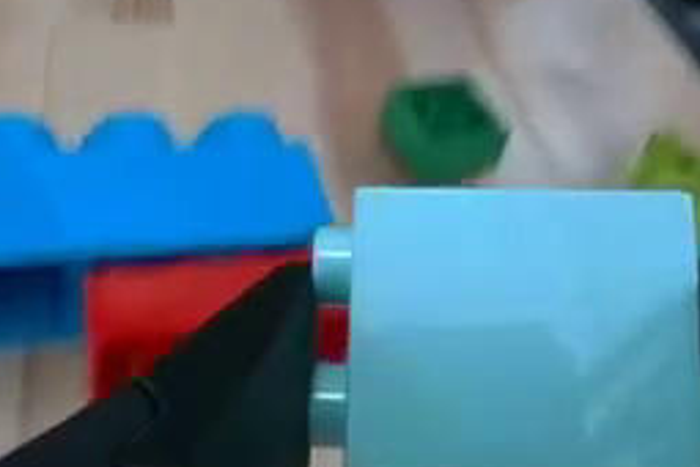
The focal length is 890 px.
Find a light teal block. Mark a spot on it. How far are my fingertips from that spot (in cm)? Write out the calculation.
Where the fingertips would meet: at (505, 309), depth ≈ 11.0 cm
Light teal block: at (522, 287), depth ≈ 10.1 cm
Ahead = object depth − fingertip depth = 10.1 − 11.0 = -0.9 cm
Right of the fingertips ≈ 0.1 cm
Down from the fingertips ≈ -0.4 cm
Straight-line distance = √(ahead² + right² + down²) = √((-0.9)² + 0.1² + (-0.4)²) = 1.0 cm
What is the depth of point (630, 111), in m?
0.367
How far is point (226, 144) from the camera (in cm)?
24.7
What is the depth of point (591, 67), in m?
0.386
